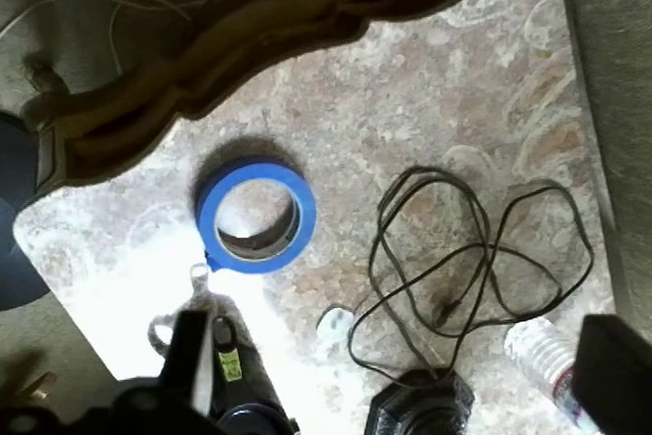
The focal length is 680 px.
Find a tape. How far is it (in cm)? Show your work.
Location: (259, 253)
Endpoints: (196, 215), (315, 215)
Span in the image = 315 - 196 = 119 px
Actual span: about 10.8 cm
Depth = focal length * actual span / span in the image = 680 * 10.8 / 119 = 61.7 cm
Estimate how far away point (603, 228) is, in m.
0.714
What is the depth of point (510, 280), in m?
0.714
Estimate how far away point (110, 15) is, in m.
1.078
